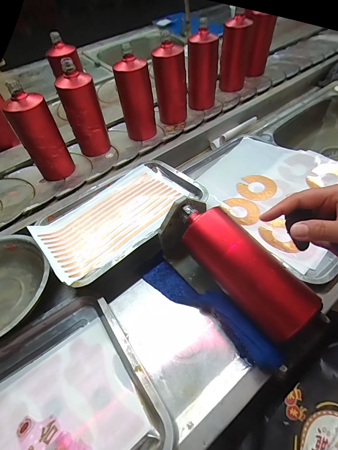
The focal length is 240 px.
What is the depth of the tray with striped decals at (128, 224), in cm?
47.4
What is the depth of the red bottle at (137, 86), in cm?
62.7
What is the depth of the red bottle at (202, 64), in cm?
71.8
